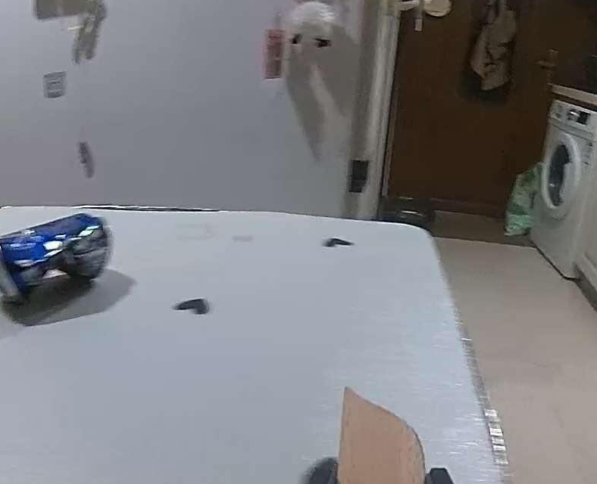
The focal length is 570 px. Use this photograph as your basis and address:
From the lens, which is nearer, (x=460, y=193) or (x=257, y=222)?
(x=257, y=222)

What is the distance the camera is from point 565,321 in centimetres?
208.1

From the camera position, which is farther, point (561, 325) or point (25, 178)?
point (561, 325)

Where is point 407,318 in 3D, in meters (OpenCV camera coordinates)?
(0.084, 0.059, 0.429)

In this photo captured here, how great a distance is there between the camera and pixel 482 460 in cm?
27.2

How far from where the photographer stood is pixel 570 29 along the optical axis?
2.873 metres

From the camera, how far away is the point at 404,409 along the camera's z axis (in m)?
0.317

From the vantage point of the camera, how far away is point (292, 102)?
1139mm

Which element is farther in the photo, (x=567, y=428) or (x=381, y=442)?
(x=567, y=428)

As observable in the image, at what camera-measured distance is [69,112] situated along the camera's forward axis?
3.901 feet

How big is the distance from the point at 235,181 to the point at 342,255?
2.259 feet

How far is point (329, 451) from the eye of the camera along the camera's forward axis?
281 millimetres

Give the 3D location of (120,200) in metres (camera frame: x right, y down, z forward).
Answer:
(-0.402, -0.105, 1.240)

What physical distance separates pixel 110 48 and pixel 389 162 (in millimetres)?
2234

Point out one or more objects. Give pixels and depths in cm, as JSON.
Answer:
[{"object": "washing machine", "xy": [569, 185], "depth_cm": 247.4}, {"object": "white table", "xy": [118, 404], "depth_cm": 31.5}, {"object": "crushed blue can", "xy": [50, 253], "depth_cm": 42.3}]

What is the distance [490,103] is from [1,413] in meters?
3.159

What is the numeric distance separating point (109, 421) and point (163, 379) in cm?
5.1

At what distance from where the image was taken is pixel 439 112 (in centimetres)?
309.7
